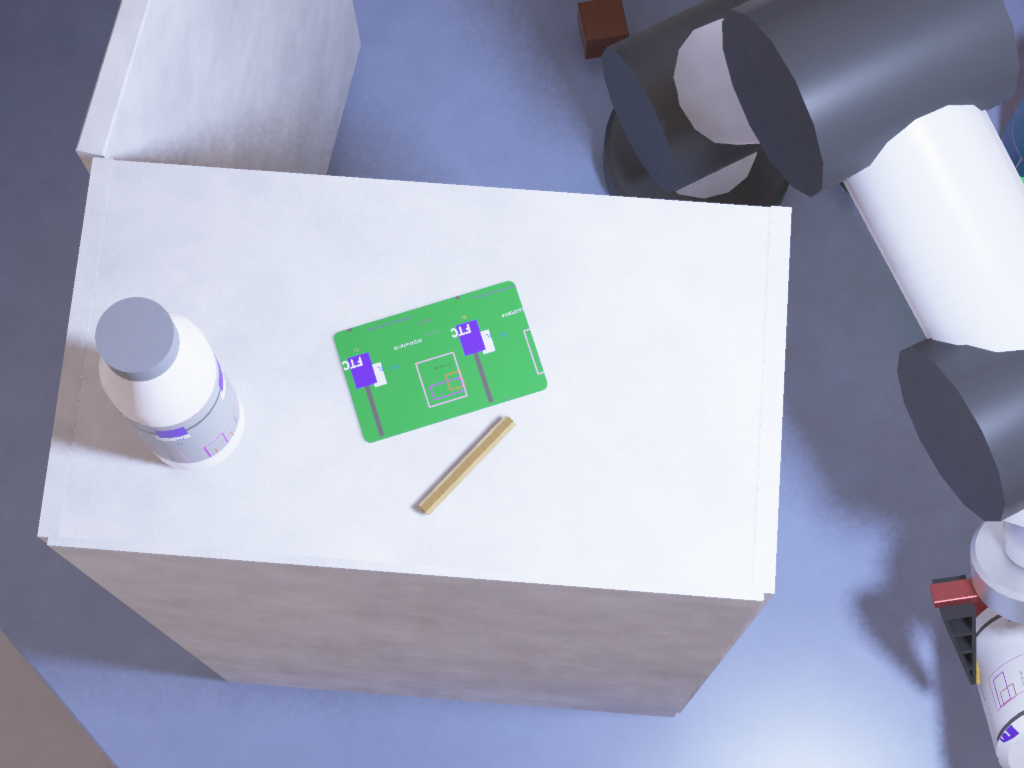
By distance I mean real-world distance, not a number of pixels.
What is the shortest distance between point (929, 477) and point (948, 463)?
309 mm

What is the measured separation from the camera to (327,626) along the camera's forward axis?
3.382ft

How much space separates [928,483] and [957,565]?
62 millimetres

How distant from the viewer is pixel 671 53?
1.27 m

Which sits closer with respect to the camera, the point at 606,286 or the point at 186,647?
the point at 606,286

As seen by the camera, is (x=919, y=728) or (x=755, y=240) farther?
(x=919, y=728)

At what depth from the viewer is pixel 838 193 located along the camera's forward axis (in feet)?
4.76

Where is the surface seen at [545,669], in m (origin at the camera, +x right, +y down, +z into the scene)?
(0.020, 0.169, 1.138)

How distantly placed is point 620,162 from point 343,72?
21.8 centimetres

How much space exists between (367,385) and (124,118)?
0.18m

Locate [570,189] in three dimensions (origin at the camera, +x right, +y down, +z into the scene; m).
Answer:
(0.044, -0.147, 1.453)

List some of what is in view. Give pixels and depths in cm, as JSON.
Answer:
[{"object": "cube", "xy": [601, 25], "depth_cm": 145.3}, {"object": "card", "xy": [440, 361], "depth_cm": 86.4}]

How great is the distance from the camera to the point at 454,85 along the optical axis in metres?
1.48

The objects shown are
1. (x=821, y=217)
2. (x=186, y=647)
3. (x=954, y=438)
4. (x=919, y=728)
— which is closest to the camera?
(x=954, y=438)

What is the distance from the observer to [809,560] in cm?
137.7

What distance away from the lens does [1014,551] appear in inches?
45.01

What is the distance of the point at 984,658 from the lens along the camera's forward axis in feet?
4.06

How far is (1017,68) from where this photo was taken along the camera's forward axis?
1.00m
